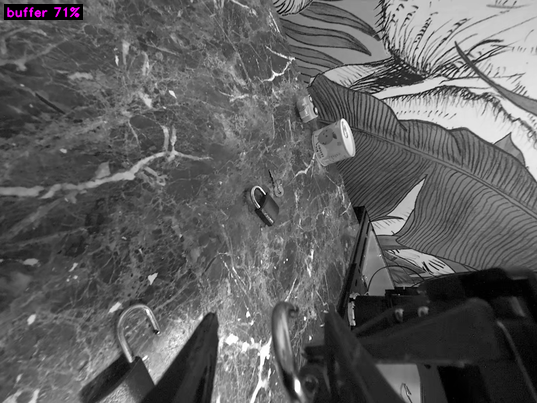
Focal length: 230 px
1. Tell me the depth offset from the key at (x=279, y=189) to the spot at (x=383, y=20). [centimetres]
12.8 centimeters
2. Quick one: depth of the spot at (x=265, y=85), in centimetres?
36.7 centimeters
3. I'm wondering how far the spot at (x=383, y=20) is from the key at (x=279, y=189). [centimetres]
42.1 centimeters
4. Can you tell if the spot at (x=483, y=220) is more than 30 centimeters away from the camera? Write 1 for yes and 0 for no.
1
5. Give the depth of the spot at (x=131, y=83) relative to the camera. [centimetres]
19.5 centimeters
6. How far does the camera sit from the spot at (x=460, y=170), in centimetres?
51.1 centimeters
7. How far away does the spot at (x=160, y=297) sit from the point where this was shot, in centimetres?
18.0 centimeters
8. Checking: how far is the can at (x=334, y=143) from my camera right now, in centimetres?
43.9 centimeters
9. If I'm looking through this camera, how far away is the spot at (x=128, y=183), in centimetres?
17.8 centimeters
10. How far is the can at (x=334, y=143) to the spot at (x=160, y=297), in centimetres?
37.9 centimeters
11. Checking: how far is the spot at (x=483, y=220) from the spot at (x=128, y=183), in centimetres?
71.9 centimeters
